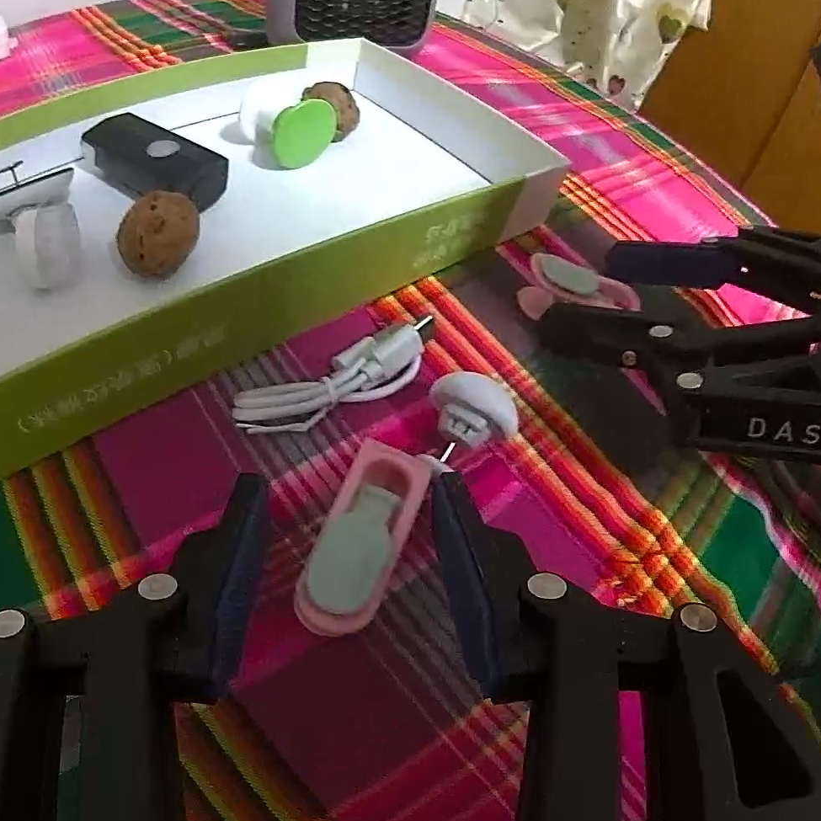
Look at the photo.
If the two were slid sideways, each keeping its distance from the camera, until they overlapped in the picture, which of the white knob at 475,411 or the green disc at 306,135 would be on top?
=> The white knob
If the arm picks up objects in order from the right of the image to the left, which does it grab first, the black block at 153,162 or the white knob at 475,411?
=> The white knob
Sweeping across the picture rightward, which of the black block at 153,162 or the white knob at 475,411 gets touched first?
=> The black block
